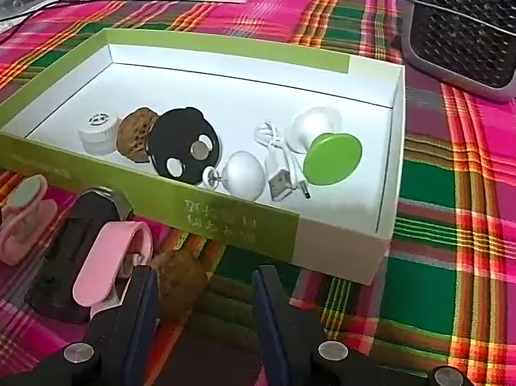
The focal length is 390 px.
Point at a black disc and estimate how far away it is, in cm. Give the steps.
Position in the image: (184, 142)
Endpoints: (161, 115), (203, 177)
Span in the image = √((203 − 161)² + (177 − 115)²) = 75 px
Physical span ≈ 3.8 cm
Depth = focal length × physical span / span in the image = 390 × 3.8 / 75 = 19.8 cm
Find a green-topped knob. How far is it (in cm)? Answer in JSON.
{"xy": [330, 149], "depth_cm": 18.3}
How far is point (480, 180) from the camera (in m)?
0.19
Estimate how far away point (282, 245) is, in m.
0.16
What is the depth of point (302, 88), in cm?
26.4
